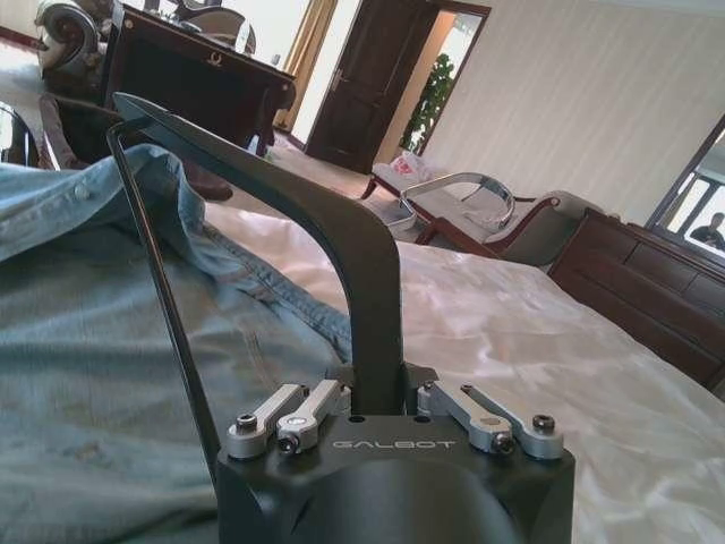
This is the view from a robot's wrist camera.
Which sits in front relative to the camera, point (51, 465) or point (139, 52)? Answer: Point (51, 465)
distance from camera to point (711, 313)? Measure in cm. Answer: Roughly 243 cm
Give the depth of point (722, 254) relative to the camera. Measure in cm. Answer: Roughly 277 cm
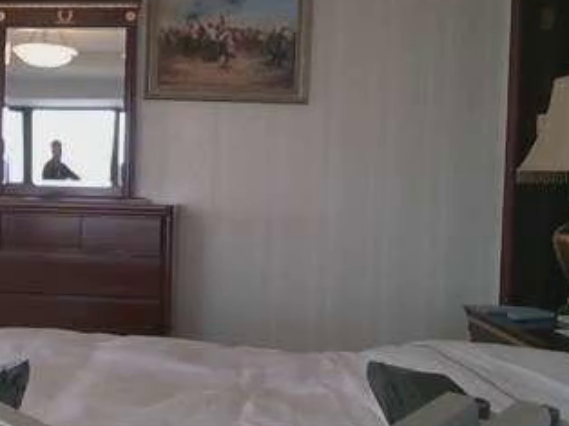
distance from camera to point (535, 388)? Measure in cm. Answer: Roughly 112 cm
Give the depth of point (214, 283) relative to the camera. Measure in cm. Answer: Roughly 354 cm
